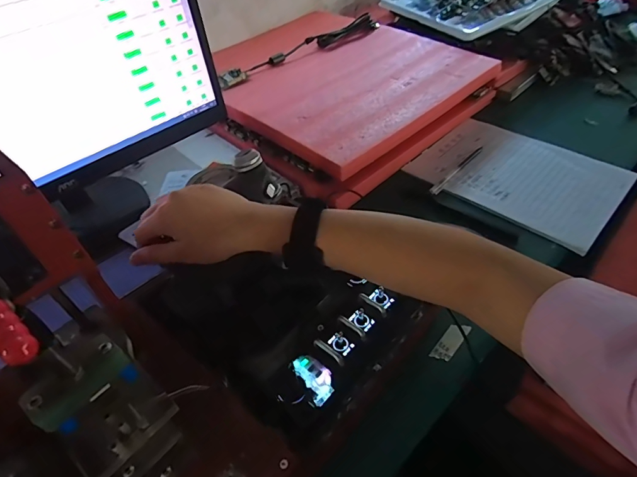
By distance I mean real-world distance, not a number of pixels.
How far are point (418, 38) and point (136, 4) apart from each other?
0.534 meters

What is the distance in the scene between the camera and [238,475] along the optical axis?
29.7cm

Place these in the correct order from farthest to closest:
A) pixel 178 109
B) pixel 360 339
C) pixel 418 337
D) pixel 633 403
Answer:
pixel 178 109 > pixel 418 337 > pixel 360 339 > pixel 633 403

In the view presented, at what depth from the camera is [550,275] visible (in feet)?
0.970

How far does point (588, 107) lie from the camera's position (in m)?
0.708

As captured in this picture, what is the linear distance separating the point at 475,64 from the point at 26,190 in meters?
0.711

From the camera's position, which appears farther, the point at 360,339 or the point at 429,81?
the point at 429,81

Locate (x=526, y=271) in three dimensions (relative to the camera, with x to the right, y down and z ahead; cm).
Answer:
(16.0, 2.5, 29.9)

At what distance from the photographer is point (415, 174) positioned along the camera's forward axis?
0.629 meters

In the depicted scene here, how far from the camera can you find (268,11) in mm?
866

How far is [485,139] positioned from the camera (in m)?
0.659

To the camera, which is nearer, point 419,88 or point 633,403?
point 633,403

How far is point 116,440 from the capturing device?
0.943 ft

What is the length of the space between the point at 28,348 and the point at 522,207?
56.9 cm

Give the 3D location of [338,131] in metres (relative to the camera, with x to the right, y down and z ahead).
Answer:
(0.031, -0.159, 0.587)

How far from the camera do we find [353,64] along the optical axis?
0.762 m

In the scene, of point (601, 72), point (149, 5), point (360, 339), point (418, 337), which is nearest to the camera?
point (360, 339)

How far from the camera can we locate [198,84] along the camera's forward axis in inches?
22.86

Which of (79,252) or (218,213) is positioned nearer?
(79,252)

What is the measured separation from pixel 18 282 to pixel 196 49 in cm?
42.8

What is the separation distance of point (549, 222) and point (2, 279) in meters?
0.582

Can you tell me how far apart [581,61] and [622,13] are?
328mm

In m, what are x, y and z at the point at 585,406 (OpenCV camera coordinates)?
(0.177, 0.112, 0.257)
